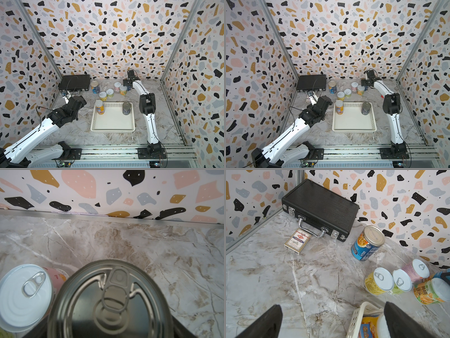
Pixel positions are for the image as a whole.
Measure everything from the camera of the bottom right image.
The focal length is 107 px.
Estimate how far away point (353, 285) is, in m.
0.380
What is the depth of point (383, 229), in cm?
57.4
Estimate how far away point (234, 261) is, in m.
0.320
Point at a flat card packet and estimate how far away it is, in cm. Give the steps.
Location: (298, 240)
Opposite edges: (290, 250), (304, 231)
Span in the image = sqrt((304 - 290)^2 + (250 - 231)^2) = 24 px
True span: about 8.8 cm
Distance = focal length * true span / span in the image = 107 * 8.8 / 24 = 39.2 cm
